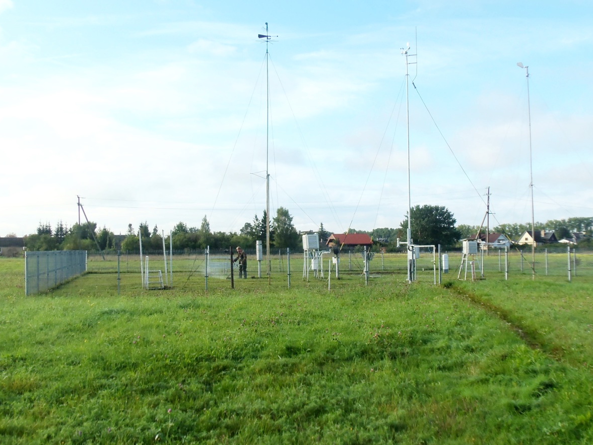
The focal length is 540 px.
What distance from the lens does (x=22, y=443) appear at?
6.24 meters

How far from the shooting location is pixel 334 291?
19651 millimetres

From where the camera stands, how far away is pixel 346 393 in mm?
7939

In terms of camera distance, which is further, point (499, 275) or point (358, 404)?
point (499, 275)

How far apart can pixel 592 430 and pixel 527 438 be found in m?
0.78

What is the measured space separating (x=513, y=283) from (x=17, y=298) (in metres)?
18.1

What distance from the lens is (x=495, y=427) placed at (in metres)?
6.59

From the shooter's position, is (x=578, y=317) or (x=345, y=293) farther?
(x=345, y=293)

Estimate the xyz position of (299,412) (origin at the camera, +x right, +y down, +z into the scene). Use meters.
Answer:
(0.05, 2.56, 7.24)

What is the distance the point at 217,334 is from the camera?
10.7m

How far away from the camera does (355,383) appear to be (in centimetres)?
845

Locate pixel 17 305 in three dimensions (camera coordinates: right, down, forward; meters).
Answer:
(-7.81, 2.33, 15.68)

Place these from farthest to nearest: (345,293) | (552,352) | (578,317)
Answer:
1. (345,293)
2. (578,317)
3. (552,352)

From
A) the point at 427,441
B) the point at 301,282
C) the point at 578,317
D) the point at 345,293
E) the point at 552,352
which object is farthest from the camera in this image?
the point at 301,282

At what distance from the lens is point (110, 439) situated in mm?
6417

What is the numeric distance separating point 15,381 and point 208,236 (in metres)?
50.9

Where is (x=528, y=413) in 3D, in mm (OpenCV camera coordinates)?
(3040, 2504, 6825)

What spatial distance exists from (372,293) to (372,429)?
11551mm

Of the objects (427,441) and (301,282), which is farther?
(301,282)

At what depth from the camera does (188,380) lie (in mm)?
8339

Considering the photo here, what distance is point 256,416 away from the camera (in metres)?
7.18

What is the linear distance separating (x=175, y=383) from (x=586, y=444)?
562cm

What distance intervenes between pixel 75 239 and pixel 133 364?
69537 mm
